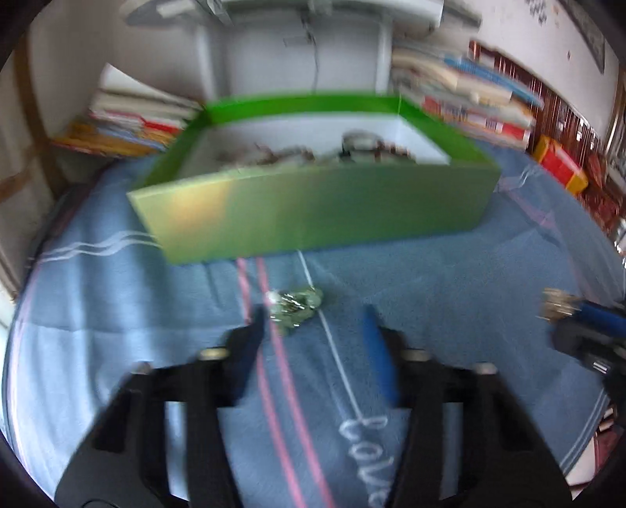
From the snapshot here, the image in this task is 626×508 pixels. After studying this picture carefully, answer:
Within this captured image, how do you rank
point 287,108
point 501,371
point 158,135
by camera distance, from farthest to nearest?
point 158,135 → point 287,108 → point 501,371

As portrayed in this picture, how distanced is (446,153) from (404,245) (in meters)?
0.12

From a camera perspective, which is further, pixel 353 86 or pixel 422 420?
pixel 353 86

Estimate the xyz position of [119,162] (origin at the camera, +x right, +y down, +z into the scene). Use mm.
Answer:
(-350, -154, 309)

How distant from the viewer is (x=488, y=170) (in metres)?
0.14

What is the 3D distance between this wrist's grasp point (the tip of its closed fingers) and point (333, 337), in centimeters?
2.5

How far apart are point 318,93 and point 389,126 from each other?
11.2 cm

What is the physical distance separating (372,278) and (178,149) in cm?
20.3

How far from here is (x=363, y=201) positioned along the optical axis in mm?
152

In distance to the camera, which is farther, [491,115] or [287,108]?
[491,115]

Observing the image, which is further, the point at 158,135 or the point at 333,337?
the point at 158,135

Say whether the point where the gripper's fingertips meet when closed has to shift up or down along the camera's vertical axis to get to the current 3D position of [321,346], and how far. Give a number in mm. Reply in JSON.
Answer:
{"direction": "down", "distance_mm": 24}

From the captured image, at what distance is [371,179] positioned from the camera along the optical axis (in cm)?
13.9

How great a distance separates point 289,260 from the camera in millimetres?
178

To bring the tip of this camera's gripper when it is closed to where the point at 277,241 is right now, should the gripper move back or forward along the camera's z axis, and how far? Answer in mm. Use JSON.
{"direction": "forward", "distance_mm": 39}

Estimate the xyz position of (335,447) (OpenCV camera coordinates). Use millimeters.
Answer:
(12, 105, 94)

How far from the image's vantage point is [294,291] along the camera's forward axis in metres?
0.16

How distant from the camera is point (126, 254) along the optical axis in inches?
6.91

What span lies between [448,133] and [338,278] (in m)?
0.19

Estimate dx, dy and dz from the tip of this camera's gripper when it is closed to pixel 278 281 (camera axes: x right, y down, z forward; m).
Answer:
(-0.023, -0.011, 0.035)

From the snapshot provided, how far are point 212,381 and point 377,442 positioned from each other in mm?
96

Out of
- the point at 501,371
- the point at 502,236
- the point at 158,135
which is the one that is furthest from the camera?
the point at 158,135

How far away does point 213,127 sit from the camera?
26.8 cm

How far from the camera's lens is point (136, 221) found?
0.20 metres

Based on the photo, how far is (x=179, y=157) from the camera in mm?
189

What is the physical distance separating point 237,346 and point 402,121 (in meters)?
0.34

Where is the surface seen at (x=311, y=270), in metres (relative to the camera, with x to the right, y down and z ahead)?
(-0.001, 0.016, 0.172)
